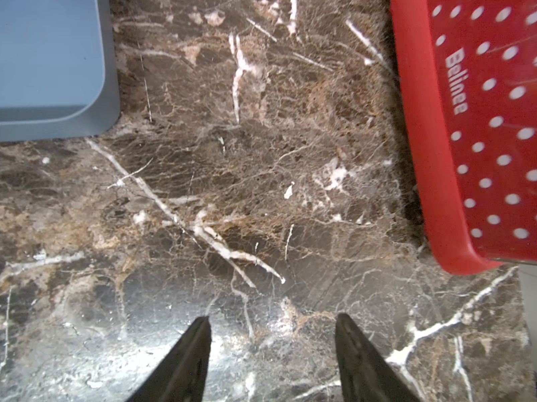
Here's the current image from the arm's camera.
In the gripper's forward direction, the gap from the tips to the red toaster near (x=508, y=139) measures 0.083 m.
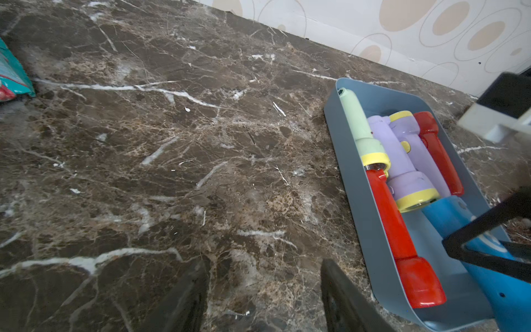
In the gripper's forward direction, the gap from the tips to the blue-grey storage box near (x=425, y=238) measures 0.106 m.
